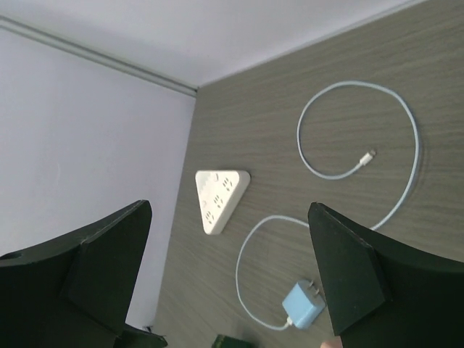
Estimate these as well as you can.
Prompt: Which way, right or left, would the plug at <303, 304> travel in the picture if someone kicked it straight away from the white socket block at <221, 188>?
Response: right

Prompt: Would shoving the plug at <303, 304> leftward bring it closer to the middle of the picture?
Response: yes

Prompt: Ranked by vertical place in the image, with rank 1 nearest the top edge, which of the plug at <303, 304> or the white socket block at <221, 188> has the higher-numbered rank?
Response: the plug

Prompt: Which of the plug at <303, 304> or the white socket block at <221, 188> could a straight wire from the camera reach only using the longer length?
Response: the white socket block

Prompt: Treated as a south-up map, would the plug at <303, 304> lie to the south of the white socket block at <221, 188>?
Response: no

